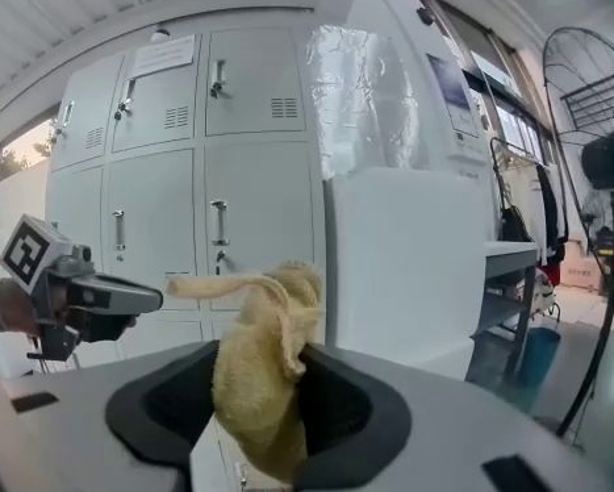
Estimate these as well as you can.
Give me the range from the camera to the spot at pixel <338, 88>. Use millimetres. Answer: about 579 mm
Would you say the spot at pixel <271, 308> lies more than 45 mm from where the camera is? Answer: yes
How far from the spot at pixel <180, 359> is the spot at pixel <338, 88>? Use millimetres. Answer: about 788 mm
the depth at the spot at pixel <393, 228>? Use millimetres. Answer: about 479 mm
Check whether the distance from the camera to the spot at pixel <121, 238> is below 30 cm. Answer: no
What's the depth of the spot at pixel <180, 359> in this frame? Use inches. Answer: about 2.7 in
